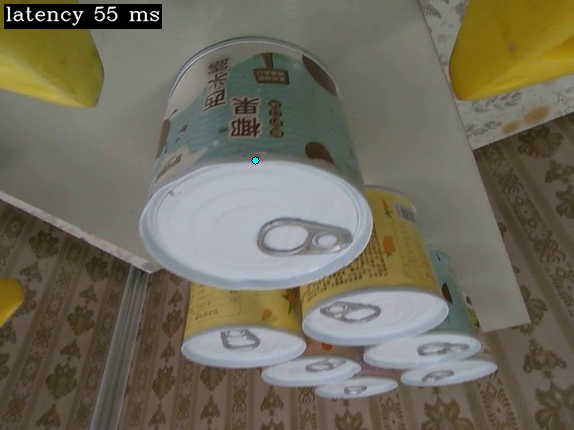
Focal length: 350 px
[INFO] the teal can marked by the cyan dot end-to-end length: 9.5 centimetres
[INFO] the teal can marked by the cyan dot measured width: 6.8 centimetres
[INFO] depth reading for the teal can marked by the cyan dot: 8.9 centimetres
